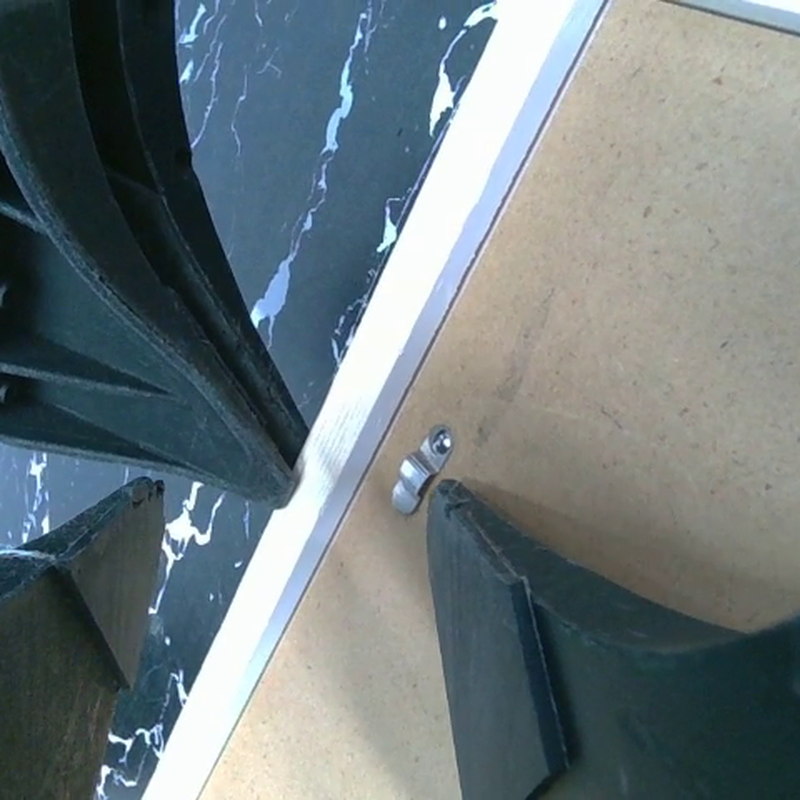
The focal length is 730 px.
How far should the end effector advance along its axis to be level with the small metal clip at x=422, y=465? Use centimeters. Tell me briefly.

About 1.0cm, forward only.

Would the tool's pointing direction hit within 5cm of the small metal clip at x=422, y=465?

Yes

